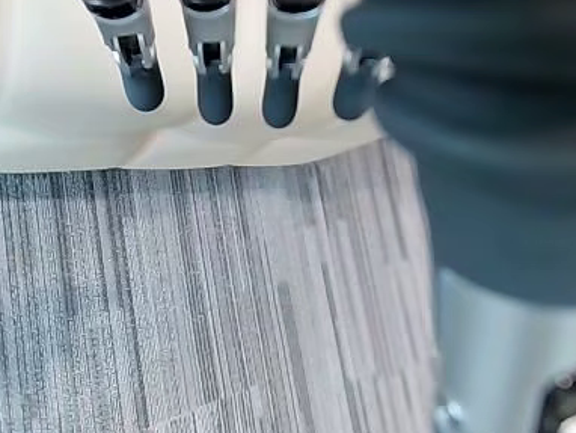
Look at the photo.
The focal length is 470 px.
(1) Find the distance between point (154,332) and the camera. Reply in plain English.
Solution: From the viewpoint of this photo, point (154,332) is 72.5 cm away.
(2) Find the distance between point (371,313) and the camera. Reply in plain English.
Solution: From the viewpoint of this photo, point (371,313) is 102.5 cm away.
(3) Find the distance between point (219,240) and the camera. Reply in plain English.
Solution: From the viewpoint of this photo, point (219,240) is 81.3 cm away.
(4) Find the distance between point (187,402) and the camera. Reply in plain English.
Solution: From the viewpoint of this photo, point (187,402) is 74.4 cm away.
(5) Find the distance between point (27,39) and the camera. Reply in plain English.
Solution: From the viewpoint of this photo, point (27,39) is 31.0 cm away.
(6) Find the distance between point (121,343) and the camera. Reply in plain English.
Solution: From the viewpoint of this photo, point (121,343) is 69.4 cm away.
